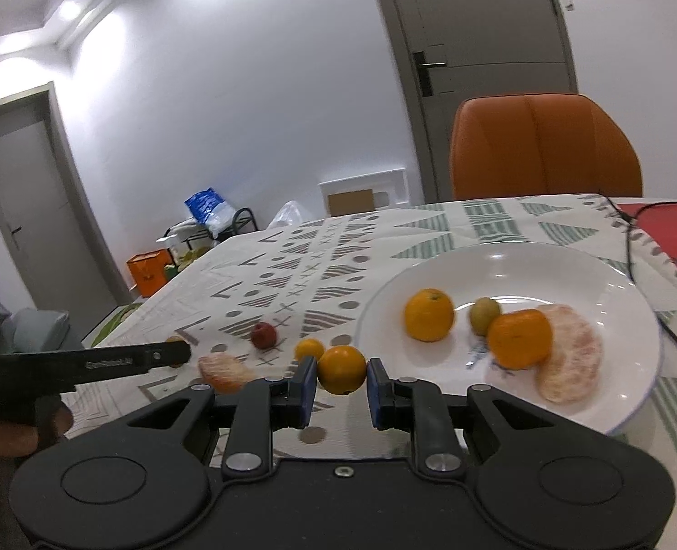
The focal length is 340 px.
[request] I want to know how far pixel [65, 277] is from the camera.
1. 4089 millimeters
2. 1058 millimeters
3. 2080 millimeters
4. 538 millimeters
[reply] 3.
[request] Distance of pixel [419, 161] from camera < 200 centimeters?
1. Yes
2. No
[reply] 1.
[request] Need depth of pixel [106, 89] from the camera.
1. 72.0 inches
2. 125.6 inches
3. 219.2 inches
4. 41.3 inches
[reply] 1.
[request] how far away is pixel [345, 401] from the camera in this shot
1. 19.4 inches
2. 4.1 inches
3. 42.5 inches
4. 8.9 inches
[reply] 4.
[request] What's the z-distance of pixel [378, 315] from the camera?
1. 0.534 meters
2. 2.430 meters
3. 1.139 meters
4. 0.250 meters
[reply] 4.
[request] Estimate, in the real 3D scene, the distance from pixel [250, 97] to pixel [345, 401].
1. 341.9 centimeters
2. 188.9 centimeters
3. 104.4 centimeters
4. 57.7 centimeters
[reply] 2.
